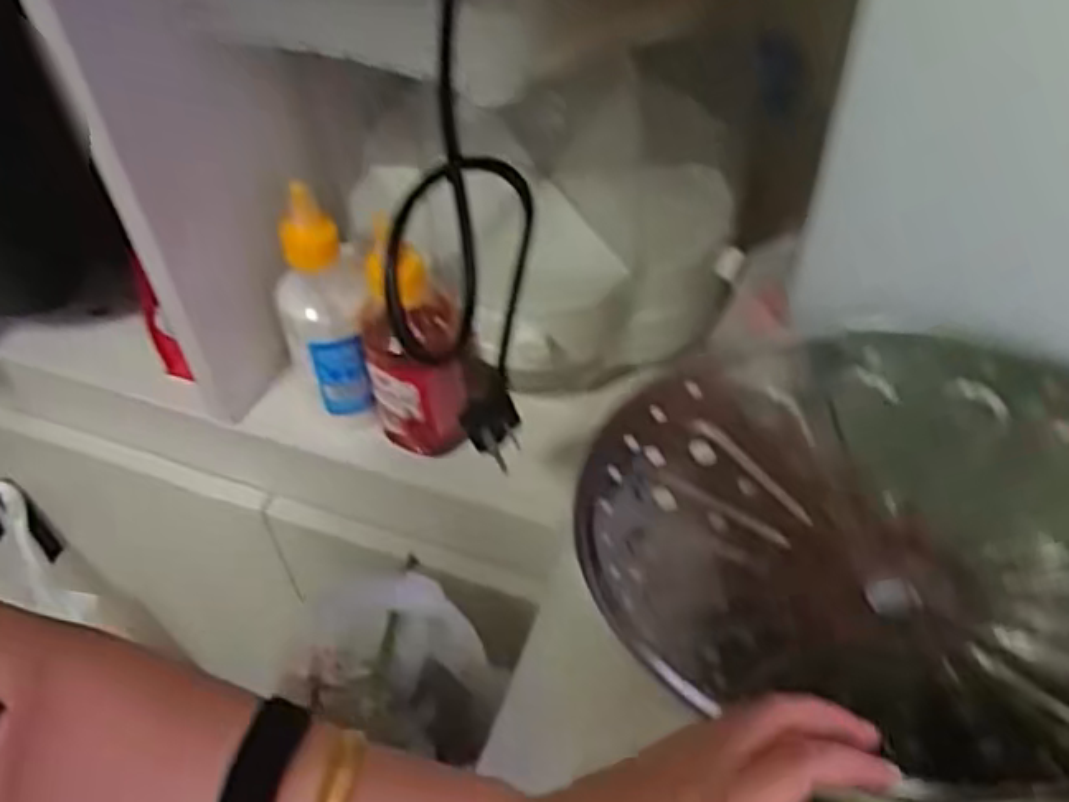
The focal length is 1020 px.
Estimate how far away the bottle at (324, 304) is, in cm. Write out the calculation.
Edges: (312, 192), (326, 413)
True span ≈ 13.4 cm
Span in the image = √((326 − 312)² + (413 − 192)²) = 221 px
Depth = focal length × true span ÷ span in the image = 1020 × 13.4 ÷ 221 = 61.8 cm
